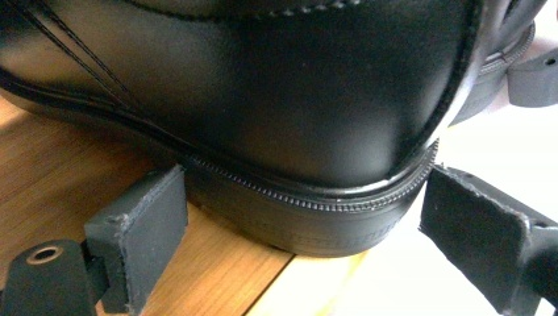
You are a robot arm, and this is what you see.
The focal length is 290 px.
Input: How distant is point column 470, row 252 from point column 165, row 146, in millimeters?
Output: Close to 89 millimeters.
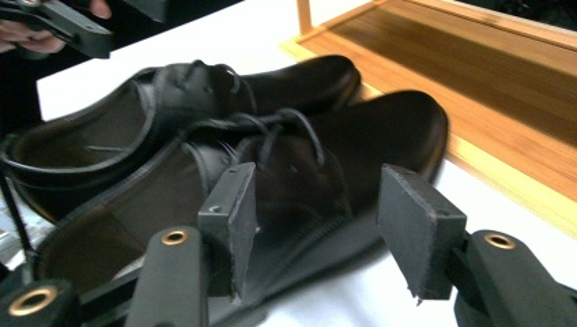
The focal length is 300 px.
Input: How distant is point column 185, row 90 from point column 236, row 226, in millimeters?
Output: Close to 144 millimeters.
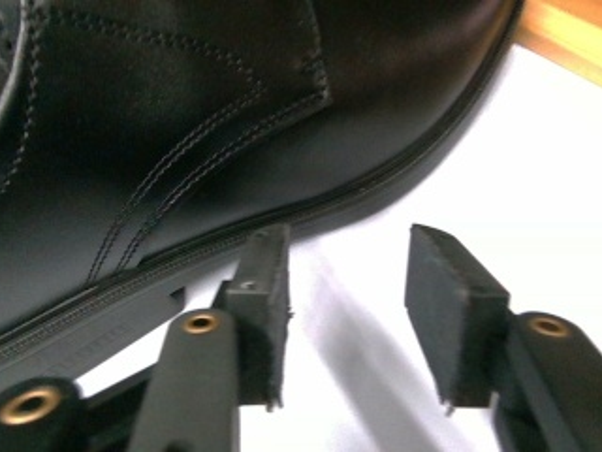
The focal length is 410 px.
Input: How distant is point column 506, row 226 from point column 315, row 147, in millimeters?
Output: Close to 76 millimeters.
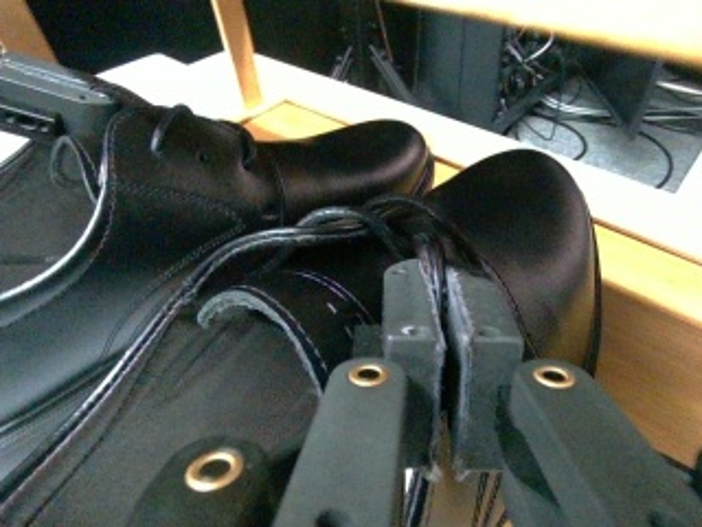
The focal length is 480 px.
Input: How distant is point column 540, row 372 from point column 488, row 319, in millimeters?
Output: Close to 13 millimeters.
